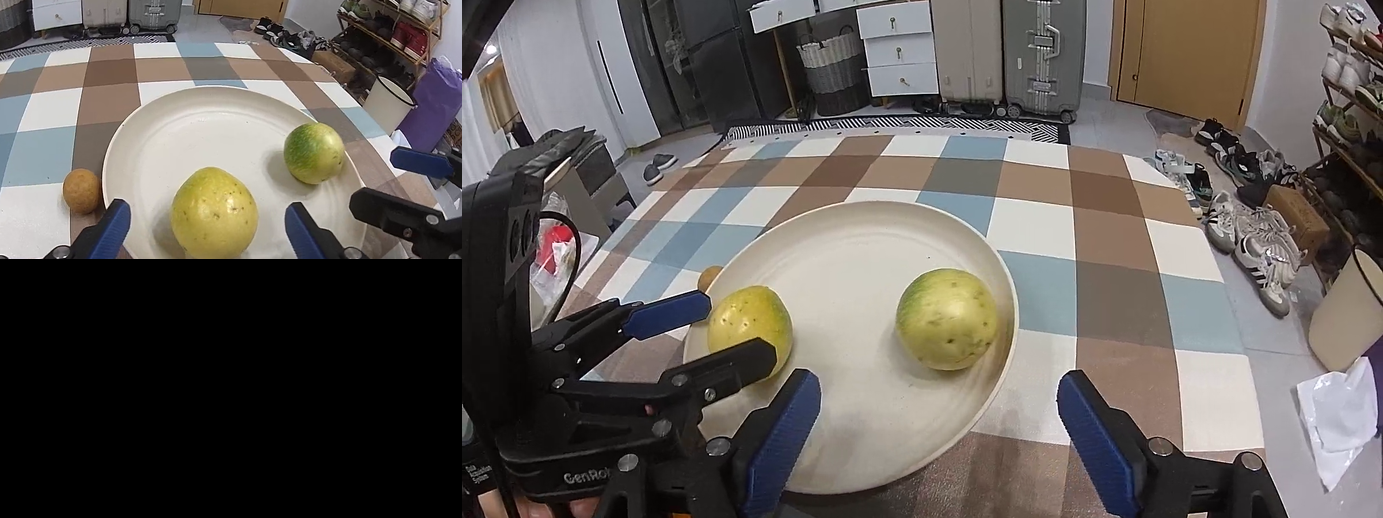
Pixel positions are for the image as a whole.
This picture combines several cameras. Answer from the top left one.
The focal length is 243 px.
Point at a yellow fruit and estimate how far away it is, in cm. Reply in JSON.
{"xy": [214, 216], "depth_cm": 11.1}
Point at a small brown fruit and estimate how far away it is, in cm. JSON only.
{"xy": [81, 190], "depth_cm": 13.4}
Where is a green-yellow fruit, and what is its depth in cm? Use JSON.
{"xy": [314, 153], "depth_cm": 16.7}
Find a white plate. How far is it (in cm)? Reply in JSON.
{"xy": [175, 144], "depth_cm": 20.2}
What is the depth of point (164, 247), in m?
0.139
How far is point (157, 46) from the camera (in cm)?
34.7
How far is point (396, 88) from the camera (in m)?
0.960
